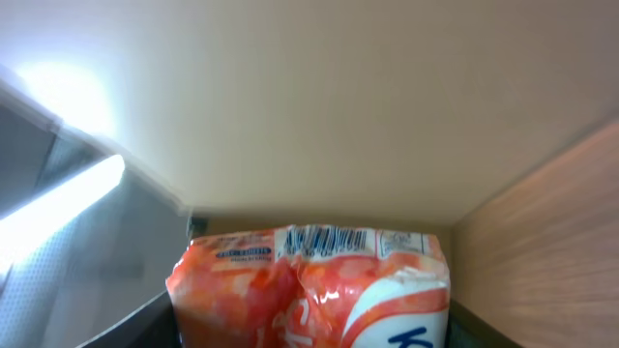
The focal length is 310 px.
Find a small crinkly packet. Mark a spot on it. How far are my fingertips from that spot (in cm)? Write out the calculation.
Where the fingertips would meet: at (305, 288), depth ≈ 9.5 cm
Small crinkly packet: at (312, 285), depth ≈ 7.4 cm
Ahead = object depth - fingertip depth = 7.4 - 9.5 = -2.1 cm
Right of the fingertips ≈ 0.2 cm
Down from the fingertips ≈ -0.8 cm
Straight-line distance = √(ahead² + right² + down²) = √((-2.1)² + 0.2² + (-0.8)²) = 2.3 cm
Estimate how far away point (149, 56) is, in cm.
33.9
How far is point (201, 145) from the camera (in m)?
0.561
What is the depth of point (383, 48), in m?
0.287
